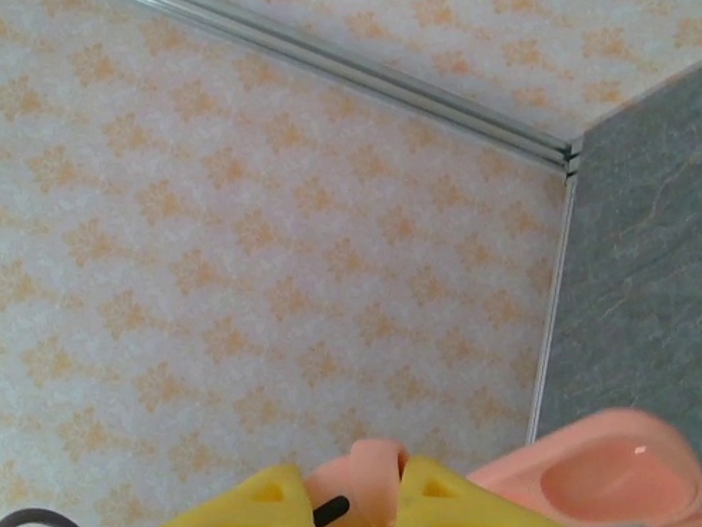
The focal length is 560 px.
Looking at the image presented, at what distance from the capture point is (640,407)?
21.66 inches

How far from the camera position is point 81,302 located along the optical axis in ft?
2.116

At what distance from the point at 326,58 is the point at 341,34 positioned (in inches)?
1.51

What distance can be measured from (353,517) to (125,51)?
29.64 inches

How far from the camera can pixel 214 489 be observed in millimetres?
653

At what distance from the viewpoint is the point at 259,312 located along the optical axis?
0.705 metres

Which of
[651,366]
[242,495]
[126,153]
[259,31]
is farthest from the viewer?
[259,31]

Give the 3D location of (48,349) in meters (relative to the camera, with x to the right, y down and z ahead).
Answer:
(-0.344, 0.098, 0.626)

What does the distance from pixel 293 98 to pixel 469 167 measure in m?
0.276

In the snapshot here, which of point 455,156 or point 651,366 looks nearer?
point 651,366

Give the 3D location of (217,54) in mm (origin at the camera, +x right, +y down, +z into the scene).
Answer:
(-177, -277, 744)

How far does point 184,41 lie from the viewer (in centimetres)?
73.4

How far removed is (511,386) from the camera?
0.793 meters

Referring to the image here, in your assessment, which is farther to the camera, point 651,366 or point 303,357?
point 303,357

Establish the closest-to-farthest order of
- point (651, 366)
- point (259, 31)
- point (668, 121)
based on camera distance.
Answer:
point (651, 366)
point (668, 121)
point (259, 31)

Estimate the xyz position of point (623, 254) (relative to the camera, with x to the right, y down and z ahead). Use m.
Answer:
(0.319, -0.011, 0.641)

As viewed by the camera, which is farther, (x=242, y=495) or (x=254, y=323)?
(x=254, y=323)

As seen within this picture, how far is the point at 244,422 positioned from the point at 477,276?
38.5 cm

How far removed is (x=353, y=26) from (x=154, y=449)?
57.9 centimetres

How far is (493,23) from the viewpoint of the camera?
0.655 m

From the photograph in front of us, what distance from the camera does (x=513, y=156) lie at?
85.7 cm

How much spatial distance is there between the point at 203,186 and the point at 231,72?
162 mm

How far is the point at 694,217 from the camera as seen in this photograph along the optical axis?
0.558 m
